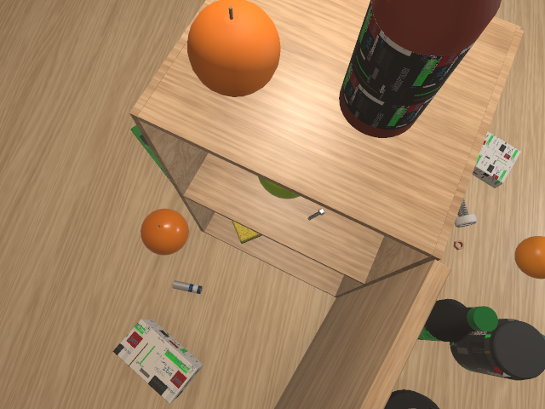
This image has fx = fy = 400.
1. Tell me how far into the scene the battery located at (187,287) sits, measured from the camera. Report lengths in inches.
27.7in
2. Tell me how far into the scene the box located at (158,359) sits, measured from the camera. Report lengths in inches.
24.0in
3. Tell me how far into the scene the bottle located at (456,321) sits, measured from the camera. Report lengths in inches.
20.9in
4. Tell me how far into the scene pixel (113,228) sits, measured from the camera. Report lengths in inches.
29.3in
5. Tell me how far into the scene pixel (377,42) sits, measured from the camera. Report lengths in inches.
9.8in
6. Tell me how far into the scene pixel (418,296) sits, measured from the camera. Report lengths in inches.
11.8in
